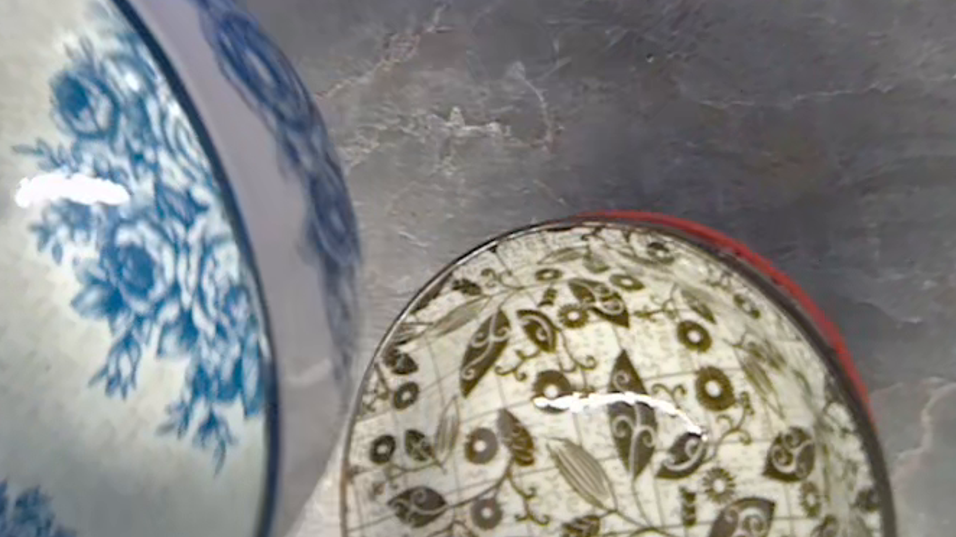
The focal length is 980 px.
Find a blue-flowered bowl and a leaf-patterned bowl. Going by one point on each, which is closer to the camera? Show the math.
Blue-flowered bowl: pixel (97, 391), depth ≈ 19.3 cm
Leaf-patterned bowl: pixel (617, 488), depth ≈ 24.9 cm
Depths: 19.3 < 24.9
Answer: blue-flowered bowl
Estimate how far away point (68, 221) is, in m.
0.197
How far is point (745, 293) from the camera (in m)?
0.204
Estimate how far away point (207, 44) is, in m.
0.132
